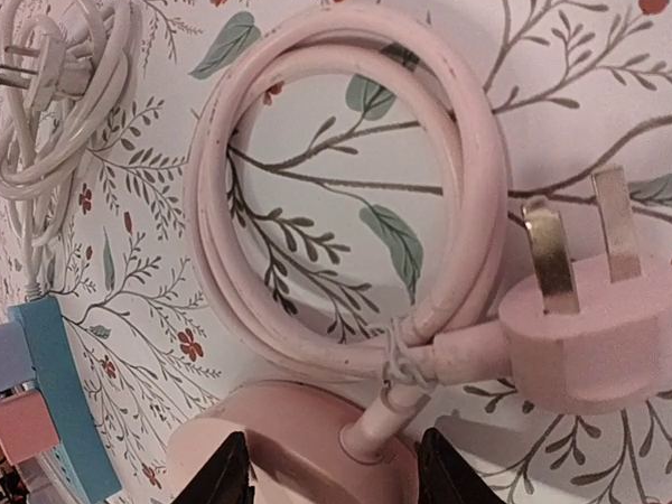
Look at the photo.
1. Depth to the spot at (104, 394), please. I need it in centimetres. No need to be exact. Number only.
20
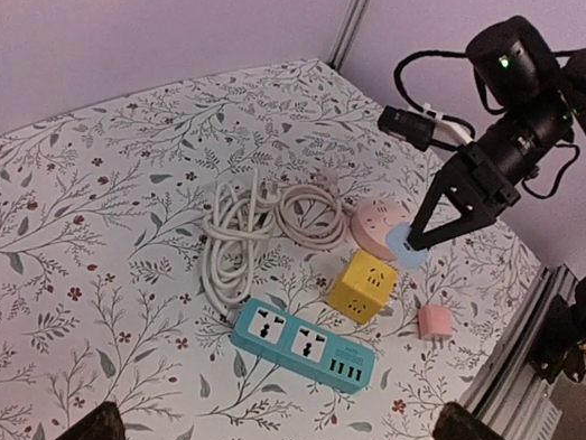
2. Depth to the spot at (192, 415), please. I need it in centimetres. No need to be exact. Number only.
34
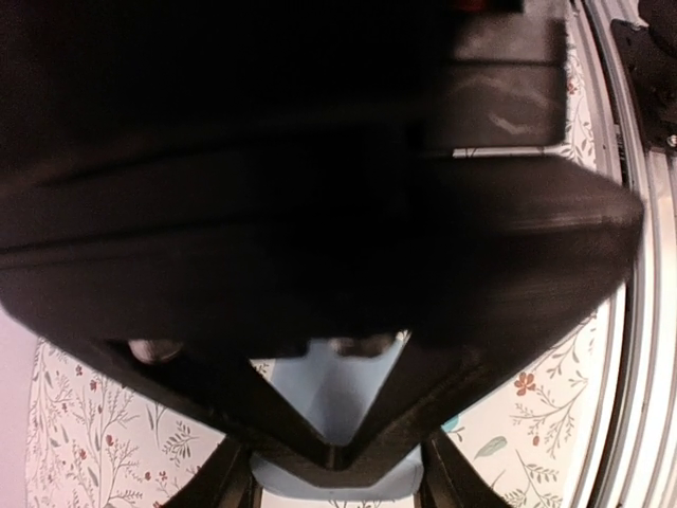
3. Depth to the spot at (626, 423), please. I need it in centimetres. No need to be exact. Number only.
21
